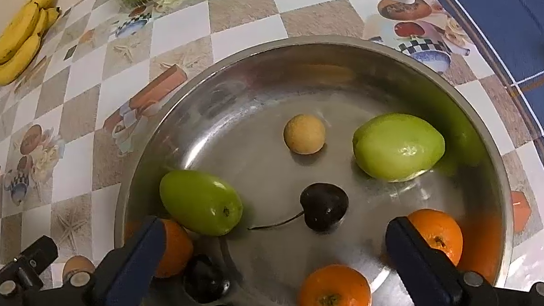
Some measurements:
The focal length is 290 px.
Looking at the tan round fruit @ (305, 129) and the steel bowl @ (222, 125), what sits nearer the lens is the tan round fruit.
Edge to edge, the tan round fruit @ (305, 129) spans 1 inch.
